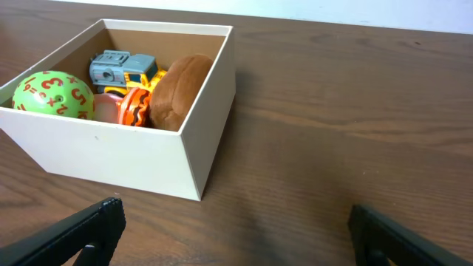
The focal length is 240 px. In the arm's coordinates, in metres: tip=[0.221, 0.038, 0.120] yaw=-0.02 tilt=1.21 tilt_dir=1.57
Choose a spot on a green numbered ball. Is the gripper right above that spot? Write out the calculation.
Green numbered ball: at (52, 92)
Where the gripper would land: below the picture
Gap right in the picture ≈ -0.168 m
Gap up in the picture ≈ 0.135 m
Picture right, in the arm's axes = (cos(yaw), sin(yaw)) = (cos(-0.02), sin(-0.02)) = (1.000, -0.020)
Picture up, in the arm's axes = (-sin(yaw), cos(yaw)) = (0.020, 1.000)
Move = gap right × picture right + gap up × picture up = -0.168 × (1.000, -0.020) + 0.135 × (0.020, 1.000) = (-0.165, 0.138) m
Target = tip + move = (0.221, 0.038) + (-0.165, 0.138) = (0.056, 0.176) m
Length of the move = √((-0.165)² + 0.138²) = 0.215 m
Lined up (within 0.02 m)? 0.215 ≥ 0.02, so no
